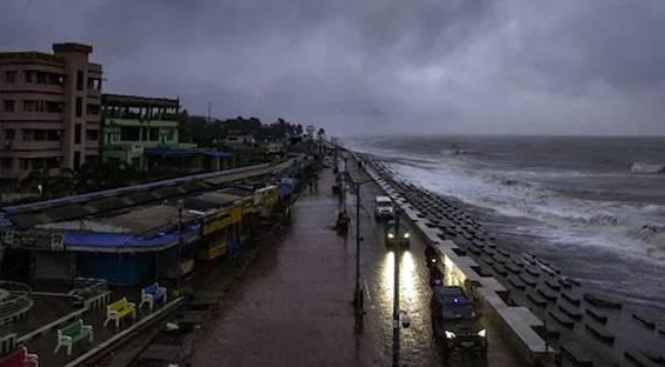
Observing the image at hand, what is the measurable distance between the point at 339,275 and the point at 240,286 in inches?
184

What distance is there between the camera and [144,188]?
35.7m

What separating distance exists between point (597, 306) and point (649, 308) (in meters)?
2.40

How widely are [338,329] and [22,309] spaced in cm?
984

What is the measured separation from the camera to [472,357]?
62.5 feet

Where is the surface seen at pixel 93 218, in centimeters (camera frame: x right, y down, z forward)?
(-1007, 146, 2754)

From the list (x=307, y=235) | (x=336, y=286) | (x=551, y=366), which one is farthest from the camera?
(x=307, y=235)

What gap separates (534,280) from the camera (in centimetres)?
3277

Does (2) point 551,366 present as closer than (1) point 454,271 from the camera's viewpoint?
Yes

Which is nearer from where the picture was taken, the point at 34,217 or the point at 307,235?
the point at 34,217

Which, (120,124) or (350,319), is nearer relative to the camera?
(350,319)

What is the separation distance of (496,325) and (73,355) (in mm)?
13277

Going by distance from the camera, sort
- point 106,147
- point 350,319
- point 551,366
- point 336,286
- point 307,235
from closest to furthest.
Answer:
point 551,366 → point 350,319 → point 336,286 → point 307,235 → point 106,147

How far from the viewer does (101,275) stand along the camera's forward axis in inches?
995

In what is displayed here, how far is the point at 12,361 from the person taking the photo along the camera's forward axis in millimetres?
15451

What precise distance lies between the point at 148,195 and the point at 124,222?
7593 mm

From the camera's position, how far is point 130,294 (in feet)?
78.9

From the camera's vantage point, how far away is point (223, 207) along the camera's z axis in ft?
105

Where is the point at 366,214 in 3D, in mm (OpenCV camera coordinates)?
(2849, 2589, 53230)

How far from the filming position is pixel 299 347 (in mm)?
19531

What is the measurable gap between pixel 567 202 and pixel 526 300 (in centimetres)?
4171

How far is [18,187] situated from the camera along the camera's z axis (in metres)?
43.3

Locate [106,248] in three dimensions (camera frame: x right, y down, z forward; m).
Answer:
(-8.34, 2.41, 24.11)
